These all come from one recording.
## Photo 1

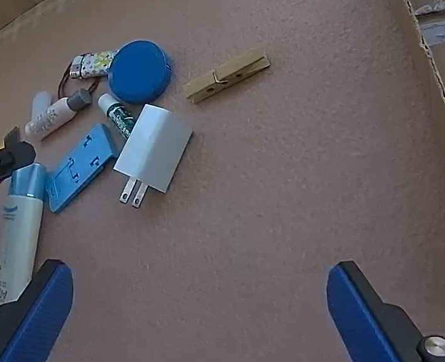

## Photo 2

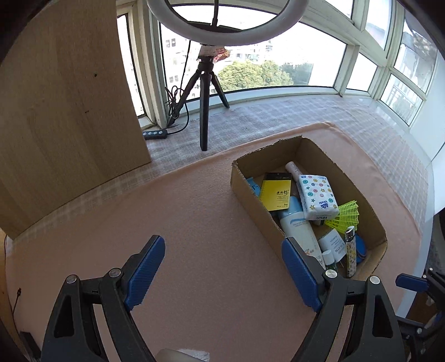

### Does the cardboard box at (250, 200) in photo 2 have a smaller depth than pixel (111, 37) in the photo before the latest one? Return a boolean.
true

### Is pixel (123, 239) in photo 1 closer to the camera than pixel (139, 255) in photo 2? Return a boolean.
false

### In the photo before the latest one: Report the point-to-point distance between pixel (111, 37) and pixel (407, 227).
29.4 cm

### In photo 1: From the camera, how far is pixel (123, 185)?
27.0 cm

